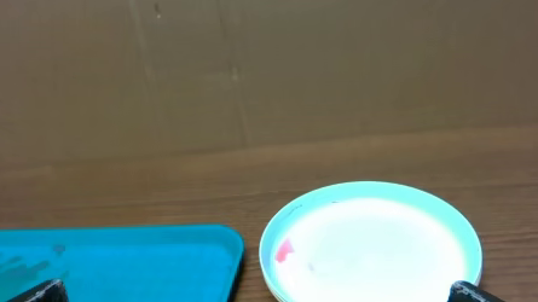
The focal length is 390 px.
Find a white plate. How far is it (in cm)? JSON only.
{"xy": [370, 245], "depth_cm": 36.7}
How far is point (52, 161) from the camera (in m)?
0.757
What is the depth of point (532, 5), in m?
0.483
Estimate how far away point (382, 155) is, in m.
0.535
